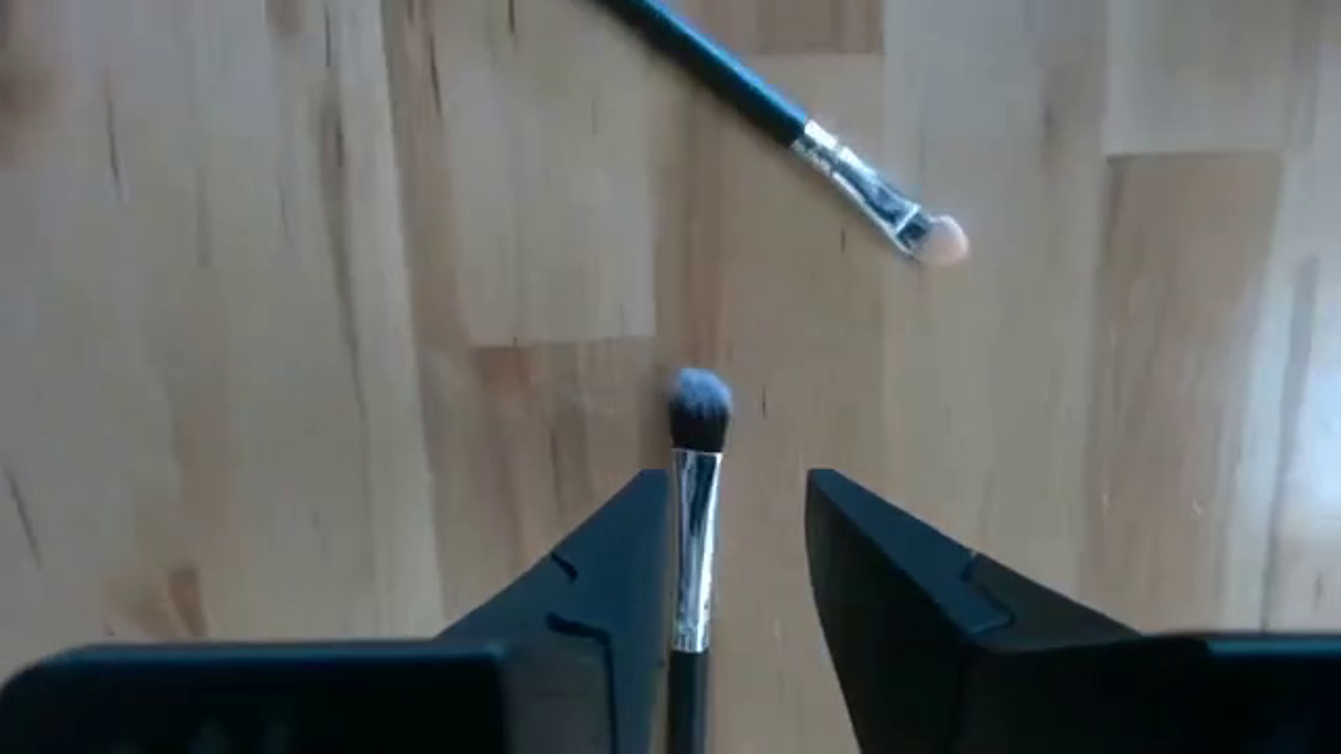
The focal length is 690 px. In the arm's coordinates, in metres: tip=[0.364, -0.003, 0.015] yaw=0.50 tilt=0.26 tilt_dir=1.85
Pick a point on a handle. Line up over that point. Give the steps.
Handle: pixel (688, 566)
Going straight down, the gripper lands at: (732, 466)
Offset right in the image ~ -0.008 m
Offset up in the image ~ -0.019 m
Image right, in the arm's axes = (cos(yaw), sin(yaw)) = (cos(0.50), sin(0.50)) = (0.878, 0.479)
Image up, in the arm's axes = (-sin(yaw), cos(yaw)) = (-0.479, 0.878)
Move = offset right * image right + offset up * image up = -0.008 * (0.878, 0.479) + (-0.019) * (-0.479, 0.878) = (0.002, -0.021) m
Target = tip + move = (0.364, -0.003) + (0.002, -0.021) = (0.366, -0.024) m
Distance to move = sqrt(0.002**2 + (-0.021)**2) = 0.021 m
Lined up before the move (within 0.02 m)? 0.021 >= 0.02, so no
